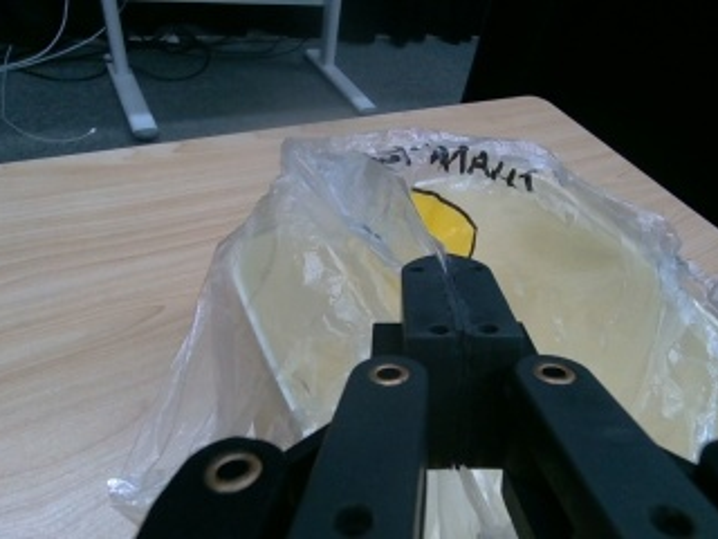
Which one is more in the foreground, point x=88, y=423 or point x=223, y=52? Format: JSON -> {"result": "point x=88, y=423"}
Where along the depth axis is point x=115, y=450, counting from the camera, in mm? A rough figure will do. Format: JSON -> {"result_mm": 251}
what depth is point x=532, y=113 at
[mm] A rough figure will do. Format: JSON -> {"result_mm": 598}
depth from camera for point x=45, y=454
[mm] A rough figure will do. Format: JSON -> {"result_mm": 244}
